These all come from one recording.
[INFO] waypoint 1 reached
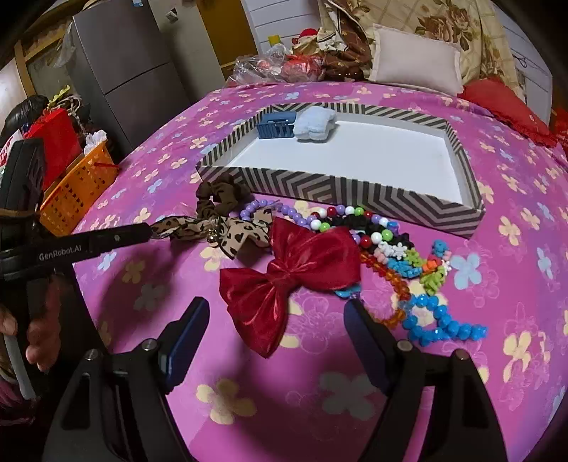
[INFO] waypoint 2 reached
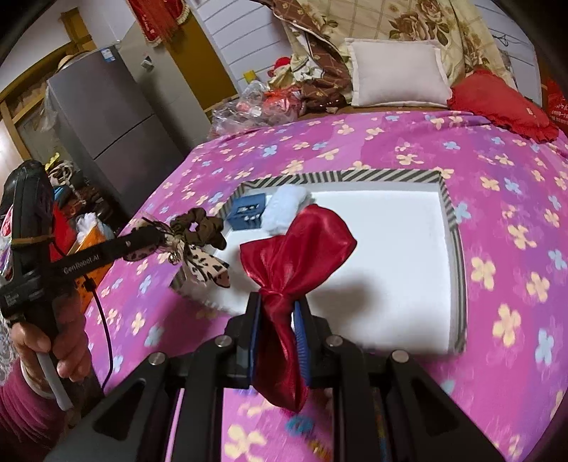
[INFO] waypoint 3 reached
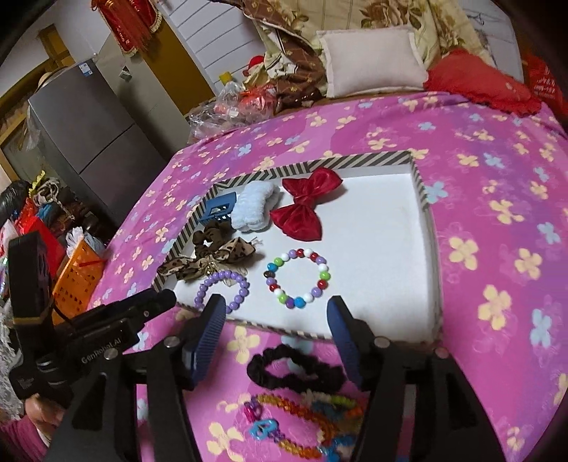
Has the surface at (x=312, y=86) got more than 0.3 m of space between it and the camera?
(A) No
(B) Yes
(B)
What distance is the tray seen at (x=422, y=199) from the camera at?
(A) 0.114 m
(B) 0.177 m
(B)
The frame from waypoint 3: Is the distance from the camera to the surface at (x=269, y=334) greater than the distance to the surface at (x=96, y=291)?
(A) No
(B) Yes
(A)
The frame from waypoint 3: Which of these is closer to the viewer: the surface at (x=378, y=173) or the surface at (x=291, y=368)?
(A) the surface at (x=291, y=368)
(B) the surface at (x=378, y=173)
(A)
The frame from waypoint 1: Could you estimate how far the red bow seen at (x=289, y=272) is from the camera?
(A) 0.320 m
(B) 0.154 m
(B)
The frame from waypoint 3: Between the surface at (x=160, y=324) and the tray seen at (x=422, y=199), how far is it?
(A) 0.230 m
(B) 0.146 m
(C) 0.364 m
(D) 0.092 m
(C)
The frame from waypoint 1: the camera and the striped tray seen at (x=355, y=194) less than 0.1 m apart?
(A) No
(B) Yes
(A)
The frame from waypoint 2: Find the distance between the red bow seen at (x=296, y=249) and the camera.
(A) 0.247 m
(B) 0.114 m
(B)
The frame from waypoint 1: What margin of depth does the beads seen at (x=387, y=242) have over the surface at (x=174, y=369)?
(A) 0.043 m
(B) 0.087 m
(B)
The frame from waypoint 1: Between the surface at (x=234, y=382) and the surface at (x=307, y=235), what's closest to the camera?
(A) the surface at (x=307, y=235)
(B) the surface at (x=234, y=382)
(B)
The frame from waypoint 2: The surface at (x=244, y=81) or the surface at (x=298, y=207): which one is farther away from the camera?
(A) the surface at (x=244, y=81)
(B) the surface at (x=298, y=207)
(A)
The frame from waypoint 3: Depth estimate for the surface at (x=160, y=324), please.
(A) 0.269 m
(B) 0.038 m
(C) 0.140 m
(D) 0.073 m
(A)
